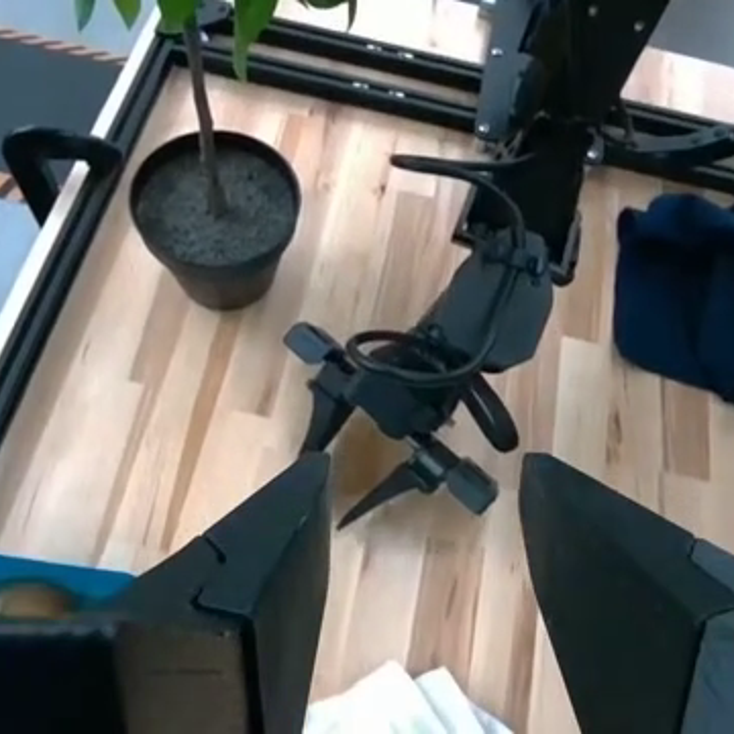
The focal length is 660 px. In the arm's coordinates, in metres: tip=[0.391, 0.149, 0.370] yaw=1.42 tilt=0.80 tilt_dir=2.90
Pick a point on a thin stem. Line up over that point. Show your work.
Thin stem: at (217, 202)
Going straight down, the gripper lands at: (342, 643)
Gap right in the image ≈ -0.101 m
Gap up in the image ≈ 0.288 m
Image right, in the arm's axes = (cos(yaw), sin(yaw)) = (cos(1.42), sin(1.42)) = (0.150, 0.989)
Image up, in the arm's axes = (-sin(yaw), cos(yaw)) = (-0.989, 0.150)
Move = gap right × image right + gap up × image up = -0.101 × (0.150, 0.989) + 0.288 × (-0.989, 0.150) = (-0.300, -0.057) m
New position = tip + move = (0.391, 0.149) + (-0.300, -0.057) = (0.091, 0.092) m
Distance to move = √((-0.300)² + (-0.057)²) = 0.305 m
Already lined up (within 0.02 m)? 0.305 ≥ 0.02, so no
